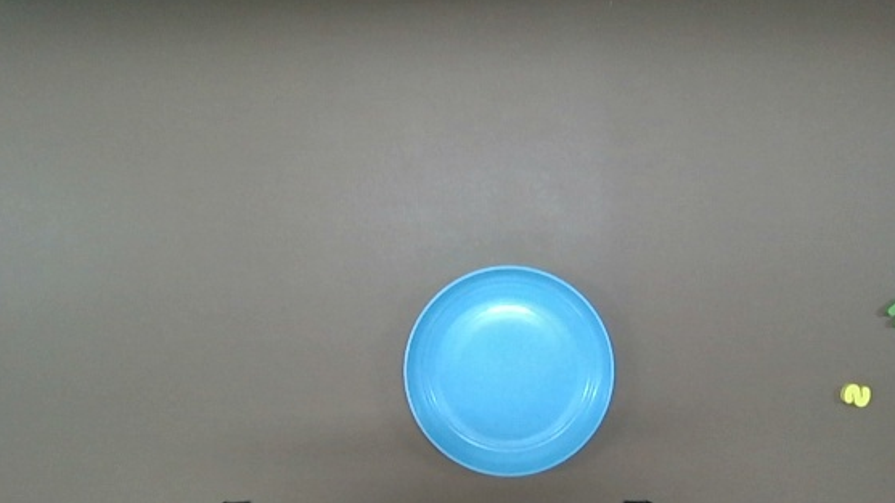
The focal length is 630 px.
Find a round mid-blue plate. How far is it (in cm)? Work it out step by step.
Position in the image: (508, 368)
Edges: (435, 297), (583, 445)
Size in pixels = √((583 − 435)² + (445 − 297)²) = 209 px
Physical size ≈ 19.7 cm
Distance = focal length × physical size ÷ size in pixels = 630 × 19.7 ÷ 209 = 59.4 cm
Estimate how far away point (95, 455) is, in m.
0.61
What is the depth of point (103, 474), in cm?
61.5
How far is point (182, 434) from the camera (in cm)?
61.4
